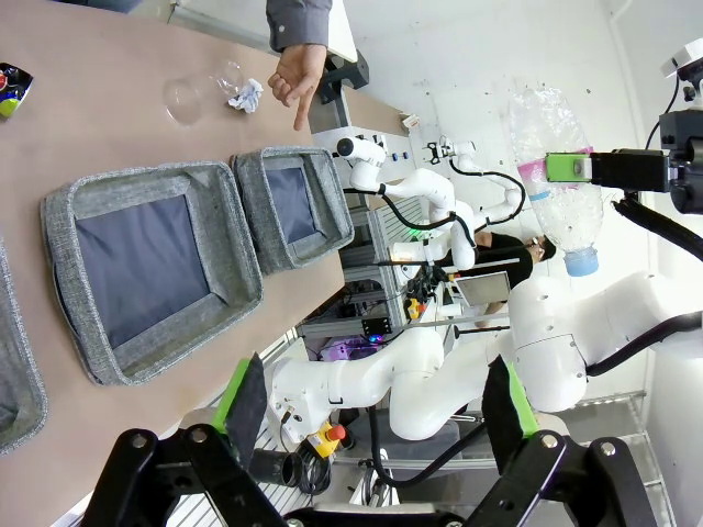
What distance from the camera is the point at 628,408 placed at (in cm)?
261.0

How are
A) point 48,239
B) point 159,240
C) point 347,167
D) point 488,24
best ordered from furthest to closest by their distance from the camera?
point 488,24 > point 347,167 > point 159,240 > point 48,239

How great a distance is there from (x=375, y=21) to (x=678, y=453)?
3748mm

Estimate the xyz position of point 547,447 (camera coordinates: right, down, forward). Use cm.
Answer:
(4.8, 4.4, 8.5)

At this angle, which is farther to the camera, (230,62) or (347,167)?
(347,167)

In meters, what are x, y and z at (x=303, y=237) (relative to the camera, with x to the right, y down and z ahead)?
(-0.114, -0.068, 0.865)

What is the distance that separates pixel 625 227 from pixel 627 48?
1.258m

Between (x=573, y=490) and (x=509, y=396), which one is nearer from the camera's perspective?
(x=573, y=490)

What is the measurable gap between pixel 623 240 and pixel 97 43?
294.3 centimetres

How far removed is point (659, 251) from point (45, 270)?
3.067 m

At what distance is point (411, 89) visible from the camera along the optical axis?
253.1 centimetres

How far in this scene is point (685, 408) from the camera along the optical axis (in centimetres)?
188.2

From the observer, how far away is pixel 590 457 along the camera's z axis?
0.084m

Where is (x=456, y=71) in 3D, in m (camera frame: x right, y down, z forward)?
(0.671, -1.318, 2.396)

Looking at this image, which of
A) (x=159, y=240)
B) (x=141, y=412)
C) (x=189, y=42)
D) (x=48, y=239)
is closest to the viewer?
(x=48, y=239)

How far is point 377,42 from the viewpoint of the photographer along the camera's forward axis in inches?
97.81

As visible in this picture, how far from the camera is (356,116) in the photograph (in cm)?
180.1

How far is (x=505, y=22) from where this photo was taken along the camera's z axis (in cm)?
217.9

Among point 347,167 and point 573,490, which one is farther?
point 347,167

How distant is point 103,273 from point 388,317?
1691 millimetres

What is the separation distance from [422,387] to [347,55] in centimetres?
119.9

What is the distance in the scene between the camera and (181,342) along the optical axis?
19.13 inches

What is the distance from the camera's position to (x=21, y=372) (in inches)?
9.99
